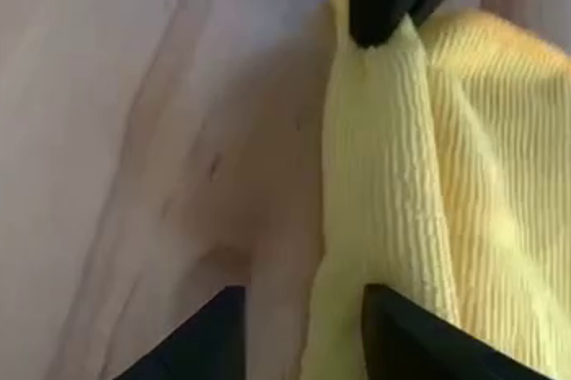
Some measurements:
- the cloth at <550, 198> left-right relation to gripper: right
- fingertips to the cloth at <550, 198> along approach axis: 0.049 m
